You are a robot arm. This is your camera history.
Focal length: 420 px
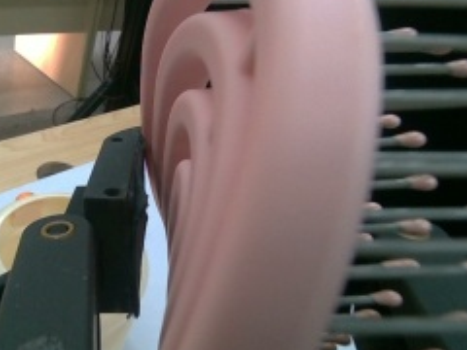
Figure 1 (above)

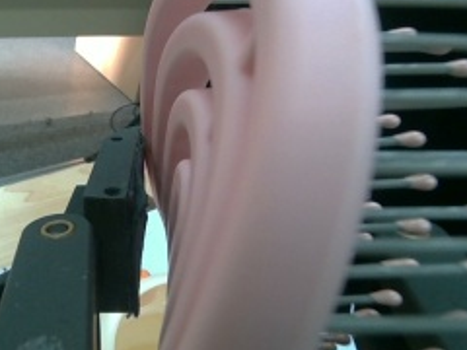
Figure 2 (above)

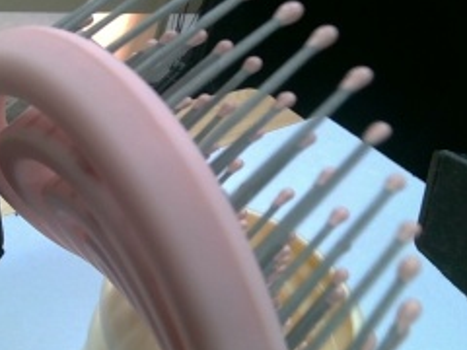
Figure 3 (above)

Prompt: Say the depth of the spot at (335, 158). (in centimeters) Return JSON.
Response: {"result_cm": 47.2}

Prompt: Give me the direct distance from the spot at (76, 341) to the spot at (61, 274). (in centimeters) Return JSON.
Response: {"result_cm": 4.3}

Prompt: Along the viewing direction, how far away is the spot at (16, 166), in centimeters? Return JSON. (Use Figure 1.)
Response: {"result_cm": 43.8}

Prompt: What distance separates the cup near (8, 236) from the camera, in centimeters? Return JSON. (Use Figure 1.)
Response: {"result_cm": 23.6}

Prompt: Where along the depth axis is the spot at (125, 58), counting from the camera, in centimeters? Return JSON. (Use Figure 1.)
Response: {"result_cm": 148.9}

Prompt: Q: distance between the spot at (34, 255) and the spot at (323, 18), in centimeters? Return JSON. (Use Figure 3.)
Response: {"result_cm": 104.7}

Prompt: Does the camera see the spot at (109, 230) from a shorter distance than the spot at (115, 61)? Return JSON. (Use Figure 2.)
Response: {"result": true}

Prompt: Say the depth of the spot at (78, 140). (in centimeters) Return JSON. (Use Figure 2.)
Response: {"result_cm": 153.6}

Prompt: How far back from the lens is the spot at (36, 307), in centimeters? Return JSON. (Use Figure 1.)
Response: {"result_cm": 5.4}

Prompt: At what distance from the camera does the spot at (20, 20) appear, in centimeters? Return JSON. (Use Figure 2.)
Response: {"result_cm": 131.7}

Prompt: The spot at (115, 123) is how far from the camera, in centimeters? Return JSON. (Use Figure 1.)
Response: {"result_cm": 58.4}

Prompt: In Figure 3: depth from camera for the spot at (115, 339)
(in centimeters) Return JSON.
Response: {"result_cm": 13.5}

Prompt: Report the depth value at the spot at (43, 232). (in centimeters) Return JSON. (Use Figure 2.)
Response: {"result_cm": 6.9}

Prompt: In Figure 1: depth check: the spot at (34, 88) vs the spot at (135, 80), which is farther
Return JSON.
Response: {"result": "spot at (34, 88)"}

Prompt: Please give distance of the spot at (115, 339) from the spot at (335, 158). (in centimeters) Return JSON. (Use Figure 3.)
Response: {"result_cm": 37.3}

